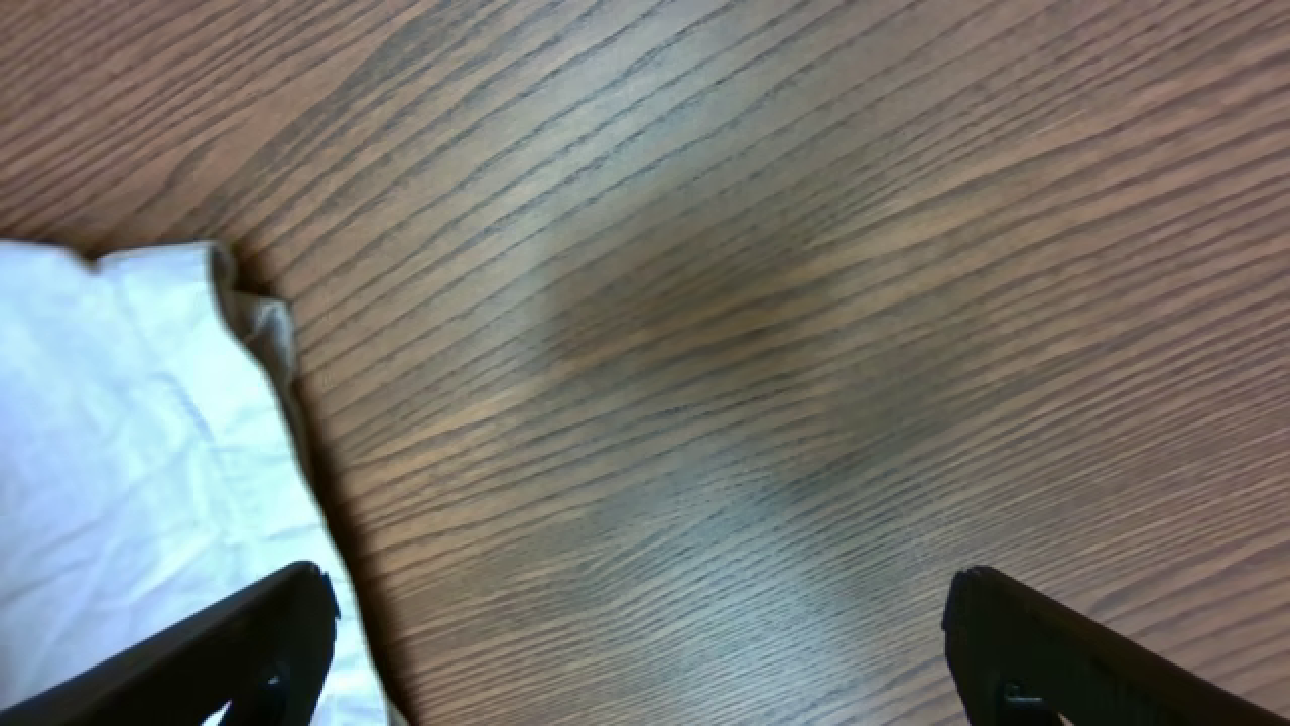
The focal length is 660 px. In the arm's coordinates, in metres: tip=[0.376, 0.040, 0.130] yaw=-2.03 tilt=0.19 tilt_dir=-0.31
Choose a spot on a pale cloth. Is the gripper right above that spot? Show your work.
Pale cloth: at (158, 507)
Where the gripper would land: (652, 365)
Gap right in the image ≈ -0.192 m
Gap up in the image ≈ -0.060 m
Image right, in the arm's axes = (cos(yaw), sin(yaw)) = (cos(-2.03), sin(-2.03)) = (-0.443, -0.896)
Image up, in the arm's axes = (-sin(yaw), cos(yaw)) = (0.896, -0.443)
Move = gap right * image right + gap up * image up = -0.192 * (-0.443, -0.896) + (-0.060) * (0.896, -0.443) = (0.031, 0.199) m
Goal = tip + move = (0.376, 0.040) + (0.031, 0.199) = (0.407, 0.239) m
Distance to move = sqrt(0.031^2 + 0.199^2) = 0.201 m
Lined up (within 0.02 m)? 0.201 >= 0.02, so no
